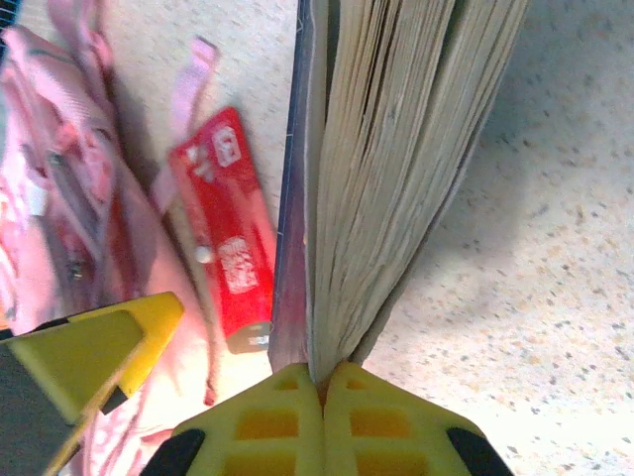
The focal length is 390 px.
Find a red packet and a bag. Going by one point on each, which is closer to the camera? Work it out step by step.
Red packet: pixel (212, 166), depth ≈ 27.0 cm
Bag: pixel (84, 243), depth ≈ 30.2 cm
Compare the depths: 27.0 < 30.2
Closer to the camera: red packet
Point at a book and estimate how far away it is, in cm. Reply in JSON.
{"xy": [397, 78], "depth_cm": 8.1}
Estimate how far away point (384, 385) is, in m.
0.079
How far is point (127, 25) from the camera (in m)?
0.334
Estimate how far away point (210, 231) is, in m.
0.281
